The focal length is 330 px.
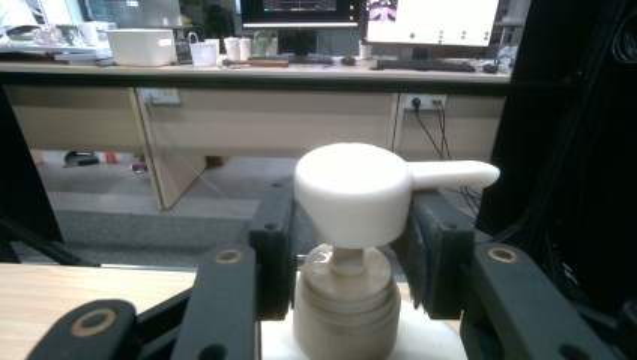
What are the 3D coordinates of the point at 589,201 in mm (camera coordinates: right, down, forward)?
(852, 69, 1016)

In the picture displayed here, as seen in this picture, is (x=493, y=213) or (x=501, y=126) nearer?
(x=501, y=126)

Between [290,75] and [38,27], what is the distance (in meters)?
1.484

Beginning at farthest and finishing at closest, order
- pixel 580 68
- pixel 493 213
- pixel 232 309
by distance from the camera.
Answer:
pixel 493 213 → pixel 580 68 → pixel 232 309

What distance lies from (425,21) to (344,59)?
427 mm

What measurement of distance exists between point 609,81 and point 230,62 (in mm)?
1391

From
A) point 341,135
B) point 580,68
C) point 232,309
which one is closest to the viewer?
point 232,309

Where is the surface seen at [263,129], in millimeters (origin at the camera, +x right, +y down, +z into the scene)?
(-259, -239, 1557)

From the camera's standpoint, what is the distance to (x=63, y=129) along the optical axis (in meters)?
1.615

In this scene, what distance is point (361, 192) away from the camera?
0.243 ft

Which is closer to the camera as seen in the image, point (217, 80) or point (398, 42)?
point (217, 80)

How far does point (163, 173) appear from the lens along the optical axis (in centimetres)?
170.8

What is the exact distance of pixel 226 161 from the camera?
92.22 inches

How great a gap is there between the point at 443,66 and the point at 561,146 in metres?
0.680

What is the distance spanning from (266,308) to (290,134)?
4.961 ft

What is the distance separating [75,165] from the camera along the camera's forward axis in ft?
7.280

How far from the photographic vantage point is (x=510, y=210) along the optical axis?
1196 millimetres

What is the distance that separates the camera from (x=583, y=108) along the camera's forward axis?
916 mm

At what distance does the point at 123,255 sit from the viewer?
4.793 ft

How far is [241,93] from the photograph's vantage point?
4.853ft

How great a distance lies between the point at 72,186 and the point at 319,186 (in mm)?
2410

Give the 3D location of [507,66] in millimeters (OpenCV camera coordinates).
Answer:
(856, -513, 1470)

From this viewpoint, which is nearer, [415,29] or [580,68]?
[580,68]
